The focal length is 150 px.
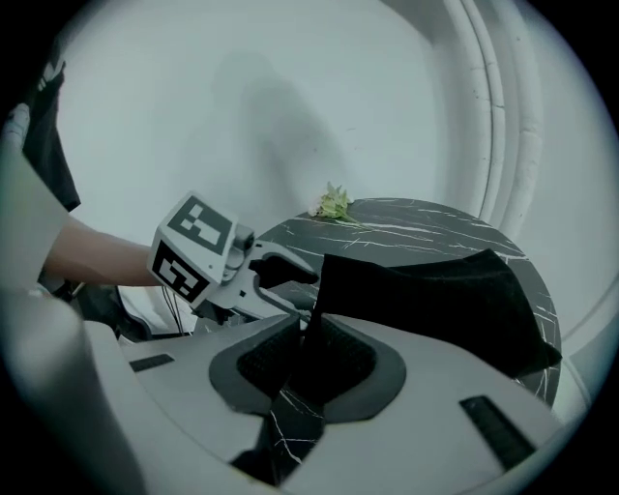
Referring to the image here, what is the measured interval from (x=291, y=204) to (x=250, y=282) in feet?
1.56

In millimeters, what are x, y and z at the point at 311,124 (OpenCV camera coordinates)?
(9, -440, 438)

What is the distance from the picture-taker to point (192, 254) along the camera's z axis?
9.2 cm

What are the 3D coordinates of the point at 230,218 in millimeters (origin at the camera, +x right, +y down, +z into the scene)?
(-87, -31, 149)

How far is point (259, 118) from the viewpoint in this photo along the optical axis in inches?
15.63

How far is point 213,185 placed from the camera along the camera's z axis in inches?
18.58

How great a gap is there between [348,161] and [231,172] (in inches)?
17.71

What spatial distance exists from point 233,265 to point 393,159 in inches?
28.09

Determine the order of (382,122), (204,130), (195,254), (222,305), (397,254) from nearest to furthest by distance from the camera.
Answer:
1. (195,254)
2. (222,305)
3. (397,254)
4. (204,130)
5. (382,122)

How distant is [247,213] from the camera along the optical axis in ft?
1.81

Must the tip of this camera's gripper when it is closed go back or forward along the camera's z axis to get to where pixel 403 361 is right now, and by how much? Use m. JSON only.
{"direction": "back", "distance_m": 0.060}

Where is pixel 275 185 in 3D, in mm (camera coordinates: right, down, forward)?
(-131, -231, 524)

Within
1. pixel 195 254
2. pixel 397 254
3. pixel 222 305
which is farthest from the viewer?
pixel 397 254

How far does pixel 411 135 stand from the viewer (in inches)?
18.94

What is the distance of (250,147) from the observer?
1.448 ft

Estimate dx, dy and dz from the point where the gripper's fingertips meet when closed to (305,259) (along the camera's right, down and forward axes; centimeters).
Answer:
(-0.3, -2.1, 22.9)

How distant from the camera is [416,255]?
0.848 feet

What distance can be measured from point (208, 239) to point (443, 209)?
60.9 centimetres

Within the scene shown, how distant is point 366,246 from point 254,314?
0.28m

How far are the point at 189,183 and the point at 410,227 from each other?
763 millimetres

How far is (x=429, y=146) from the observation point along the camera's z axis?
0.51m

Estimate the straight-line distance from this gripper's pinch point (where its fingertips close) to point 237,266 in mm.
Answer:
81

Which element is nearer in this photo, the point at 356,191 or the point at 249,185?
the point at 249,185

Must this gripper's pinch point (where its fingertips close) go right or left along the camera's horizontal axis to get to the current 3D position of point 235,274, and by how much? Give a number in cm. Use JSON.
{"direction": "left", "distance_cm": 6.8}

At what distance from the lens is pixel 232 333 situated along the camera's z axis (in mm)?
70

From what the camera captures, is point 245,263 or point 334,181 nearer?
point 245,263
